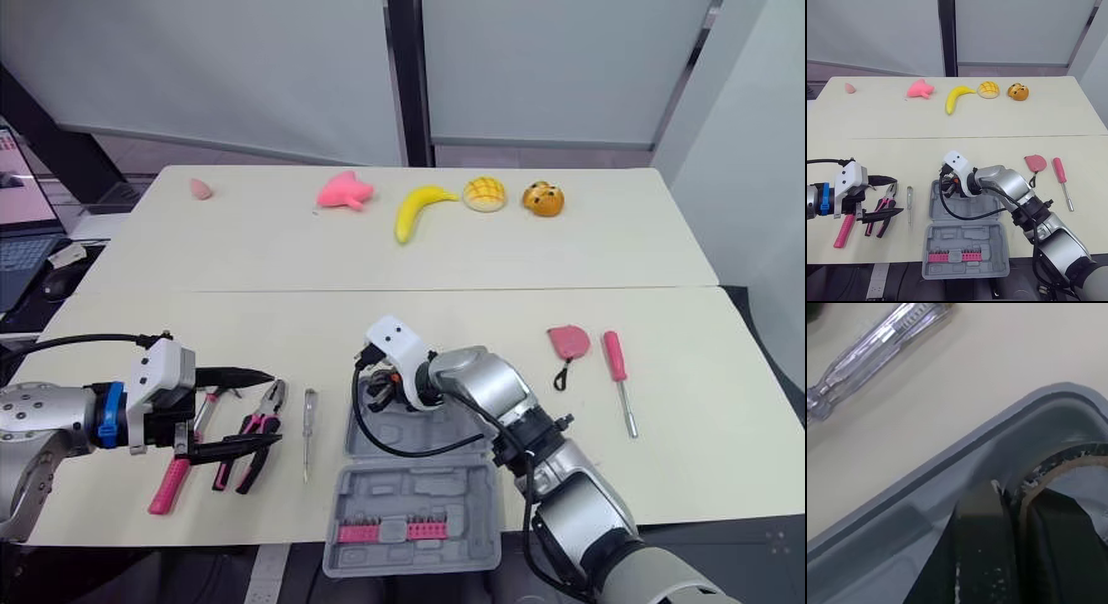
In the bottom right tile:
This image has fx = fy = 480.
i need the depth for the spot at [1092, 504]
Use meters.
Roughly 0.126 meters.
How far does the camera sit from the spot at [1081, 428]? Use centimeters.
Roughly 13.0 centimeters.
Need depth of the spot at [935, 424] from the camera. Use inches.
Roughly 6.4 inches.
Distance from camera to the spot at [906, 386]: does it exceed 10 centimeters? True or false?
True.
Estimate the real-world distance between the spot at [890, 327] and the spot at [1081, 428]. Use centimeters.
Roughly 8.3 centimeters.
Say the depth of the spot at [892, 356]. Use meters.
Roughly 0.178 meters.
